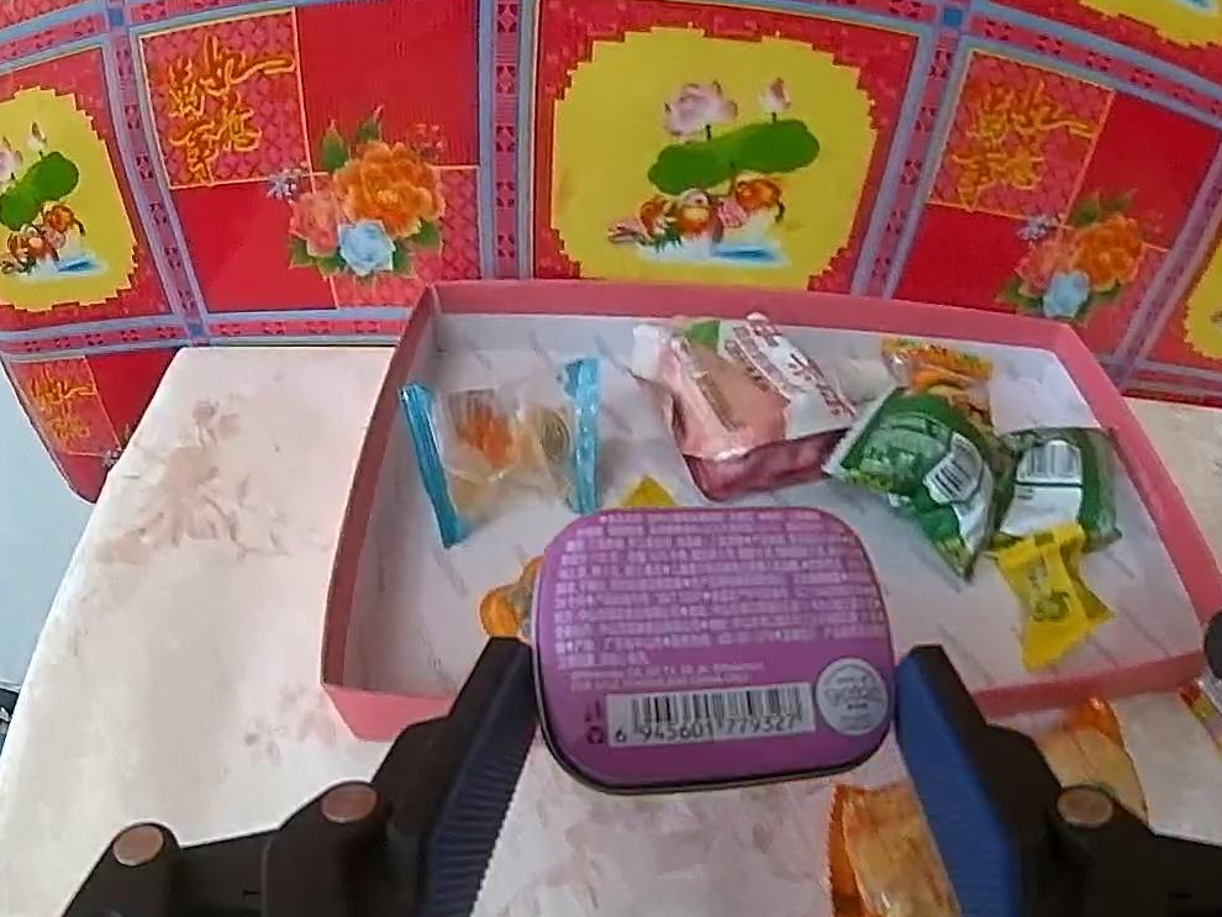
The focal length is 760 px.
Is the horizontal gap from the pink tray at pixel (1063, 691) to the right edge bigger than half the image width? no
Which half of the picture (right or left) would you mask so that the part of the pink tray at pixel (1063, 691) disappears? right
